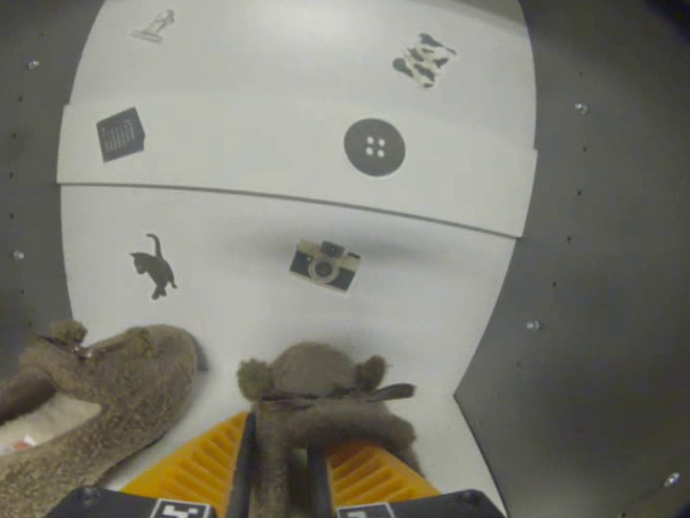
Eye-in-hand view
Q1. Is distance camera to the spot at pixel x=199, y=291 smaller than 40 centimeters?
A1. Yes.

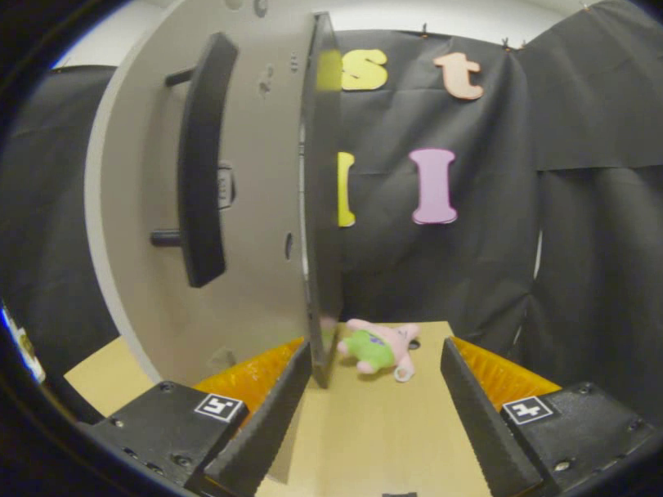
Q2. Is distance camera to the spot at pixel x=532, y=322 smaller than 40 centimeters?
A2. No.

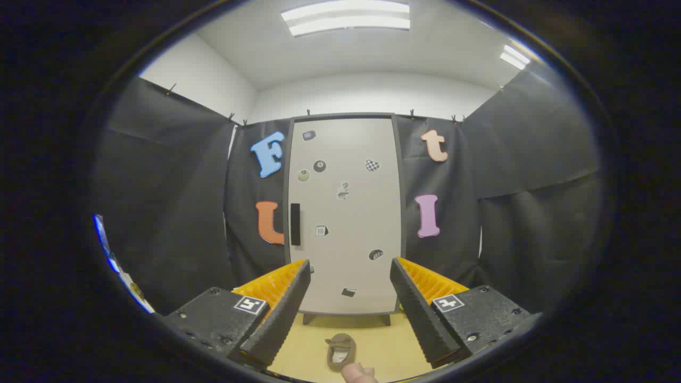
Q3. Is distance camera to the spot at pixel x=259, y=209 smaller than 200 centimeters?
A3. Yes.

